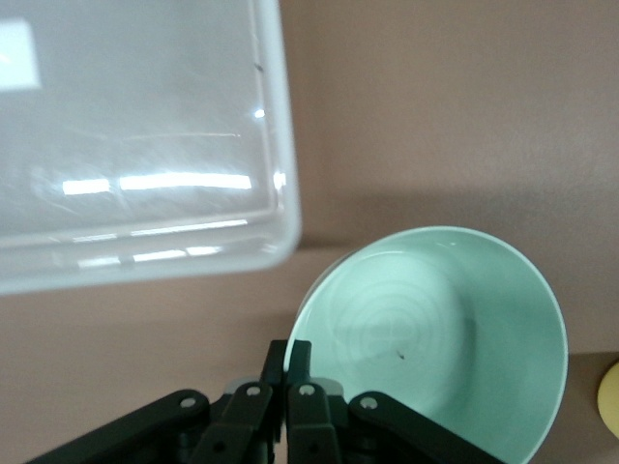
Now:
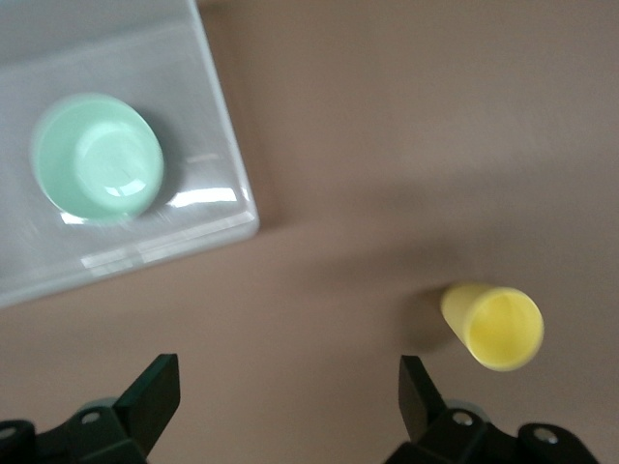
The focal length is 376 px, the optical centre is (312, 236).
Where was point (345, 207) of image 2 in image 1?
[443, 176]
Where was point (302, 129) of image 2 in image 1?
[379, 14]
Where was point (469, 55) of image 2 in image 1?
out of view
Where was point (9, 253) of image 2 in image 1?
out of view
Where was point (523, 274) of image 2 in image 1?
out of view
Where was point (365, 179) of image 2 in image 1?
[486, 127]
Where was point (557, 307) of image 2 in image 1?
out of view
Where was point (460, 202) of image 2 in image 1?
out of view
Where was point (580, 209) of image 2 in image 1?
out of view
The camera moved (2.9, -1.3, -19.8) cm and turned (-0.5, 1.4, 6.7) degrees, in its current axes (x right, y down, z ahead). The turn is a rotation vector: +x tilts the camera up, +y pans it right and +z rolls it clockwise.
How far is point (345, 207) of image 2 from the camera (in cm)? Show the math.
In image 1: (443, 176)
Lens distortion: small
With the camera's turn undone = (443, 176) rotated by (0.5, -1.4, -6.7) degrees = (425, 159)
Shift in x = 425 - 345 = 80 px
Pixels from centre = 425 - 312 = 113 px
Depth = (focal length * move right - pixels from centre * move ahead) / shift = (376 * 2.9 - 113 * (-19.8)) / 80 = (1090.4 - (-2237.4)) / 80 = 3327.8 / 80 = 41.6 cm
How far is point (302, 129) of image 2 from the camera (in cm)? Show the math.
In image 1: (379, 14)
Lens distortion: small
With the camera's turn undone = (379, 14) rotated by (0.5, -1.4, -6.7) degrees = (343, 4)
Shift in y = 4 - 129 = -125 px
Pixels from centre = 4 - 236 = -232 px
Depth = (focal length * move down - pixels from centre * move ahead) / shift = (376 * (-1.3) - (-232) * (-19.8)) / (-125) = (-488.8 - 4593.6) / (-125) = -5082.4 / (-125) = 40.7 cm
